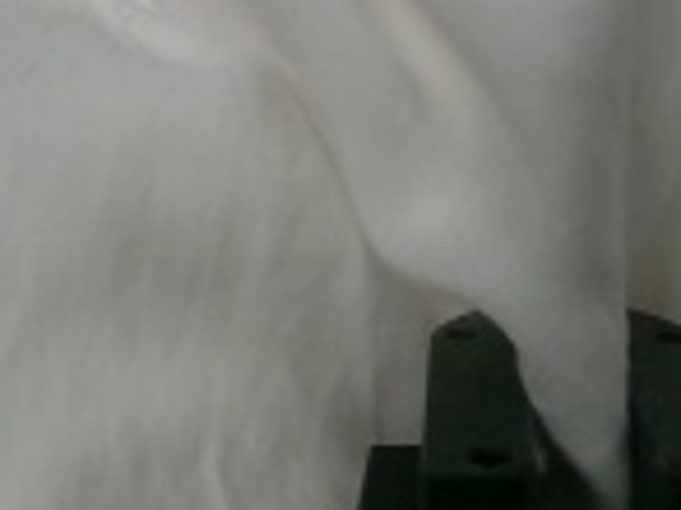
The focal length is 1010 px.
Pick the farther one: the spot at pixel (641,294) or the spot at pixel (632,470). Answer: spot at pixel (641,294)
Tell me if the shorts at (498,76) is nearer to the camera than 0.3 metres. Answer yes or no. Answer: Yes.
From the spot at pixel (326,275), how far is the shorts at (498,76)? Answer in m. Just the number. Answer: 0.040
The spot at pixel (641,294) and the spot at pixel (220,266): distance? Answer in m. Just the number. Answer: 0.063
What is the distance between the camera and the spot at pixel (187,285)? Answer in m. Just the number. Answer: 0.155
